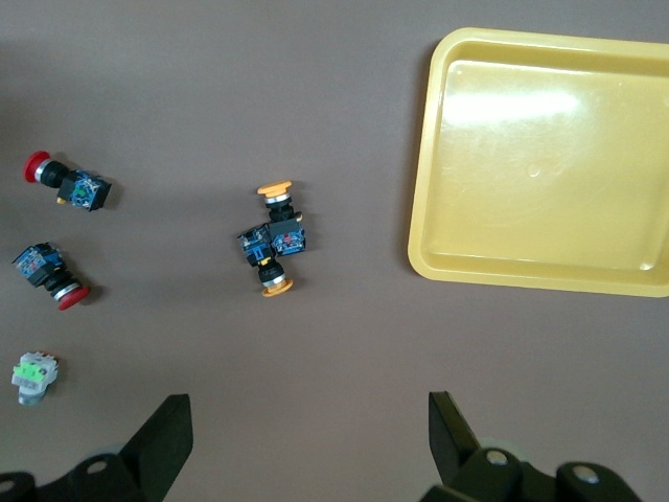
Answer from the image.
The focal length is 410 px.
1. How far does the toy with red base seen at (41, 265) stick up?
Its top is 1.4 in up.
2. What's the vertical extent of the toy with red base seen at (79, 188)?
It stands 1.1 in high.
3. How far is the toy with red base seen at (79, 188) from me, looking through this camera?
Around 17.3 in.
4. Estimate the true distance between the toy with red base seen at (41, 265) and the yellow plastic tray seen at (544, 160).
approx 23.0 in
